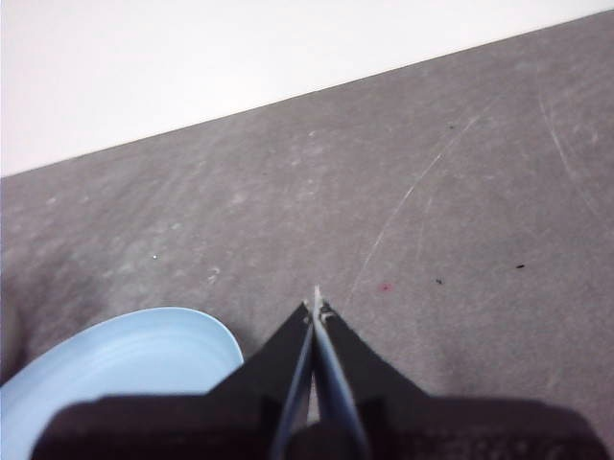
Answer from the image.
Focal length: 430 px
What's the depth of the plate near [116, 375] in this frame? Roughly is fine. 310mm.
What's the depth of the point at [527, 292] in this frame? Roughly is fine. 268mm.
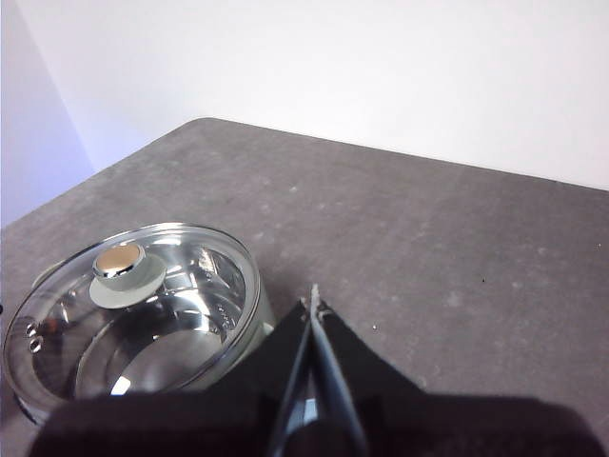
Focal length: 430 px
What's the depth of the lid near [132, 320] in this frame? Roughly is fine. 510mm.
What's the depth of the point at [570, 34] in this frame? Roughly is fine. 605mm.
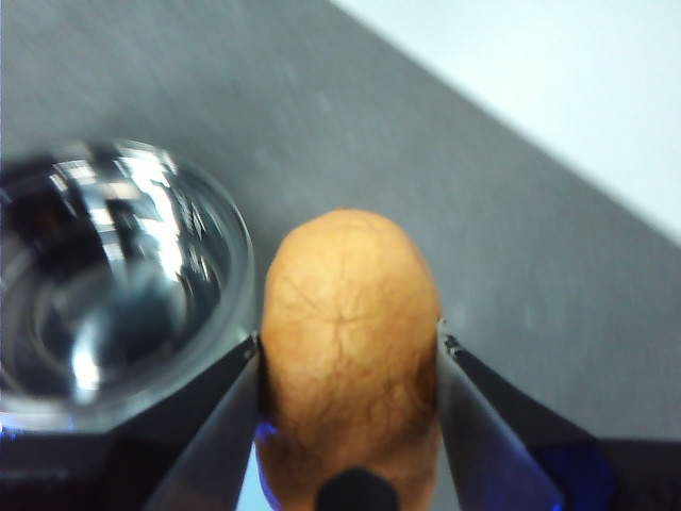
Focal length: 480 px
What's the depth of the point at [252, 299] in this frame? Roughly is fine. 392mm.
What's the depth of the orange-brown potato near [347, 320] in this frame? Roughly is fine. 108mm.
